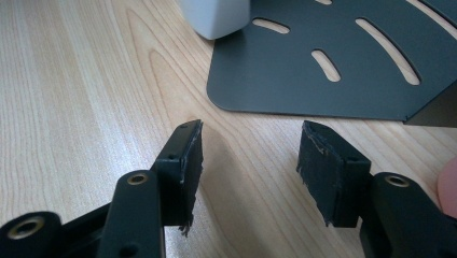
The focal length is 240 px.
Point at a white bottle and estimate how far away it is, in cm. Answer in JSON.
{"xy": [216, 17], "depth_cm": 12.6}
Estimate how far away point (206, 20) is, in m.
0.129
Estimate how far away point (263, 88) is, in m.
0.130
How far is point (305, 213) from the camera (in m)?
0.101
